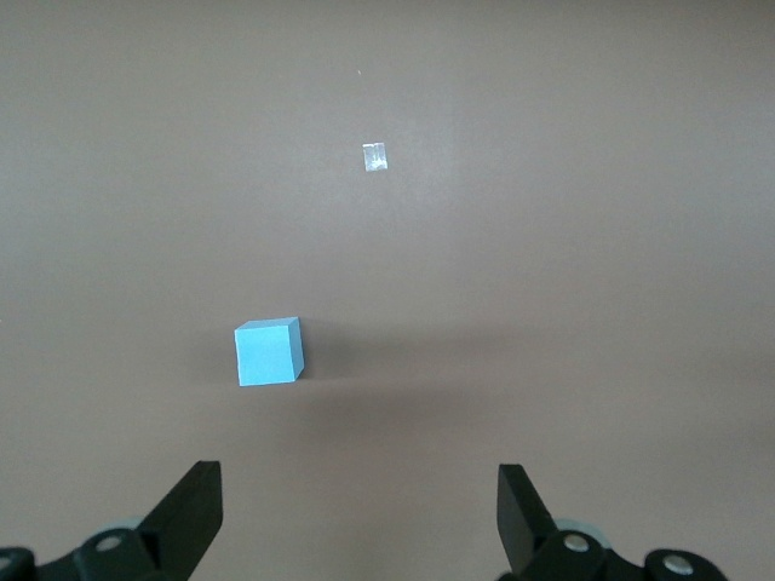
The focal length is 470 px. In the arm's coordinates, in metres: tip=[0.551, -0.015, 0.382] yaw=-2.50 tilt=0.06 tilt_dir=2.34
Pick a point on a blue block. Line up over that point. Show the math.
Blue block: pixel (270, 357)
Going straight down, the gripper lands at: (380, 301)
Gap right in the image ≈ -0.115 m
Gap up in the image ≈ -0.049 m
Image right, in the arm's axes = (cos(yaw), sin(yaw)) = (cos(-2.50), sin(-2.50)) = (-0.801, -0.598)
Image up, in the arm's axes = (-sin(yaw), cos(yaw)) = (0.598, -0.801)
Move = gap right * image right + gap up * image up = -0.115 * (-0.801, -0.598) + (-0.049) * (0.598, -0.801) = (0.063, 0.108) m
Target = tip + move = (0.551, -0.015) + (0.063, 0.108) = (0.614, 0.093) m
Length of the move = sqrt(0.063^2 + 0.108^2) = 0.125 m
Lined up before the move (within 0.02 m)? 0.125 >= 0.02, so no
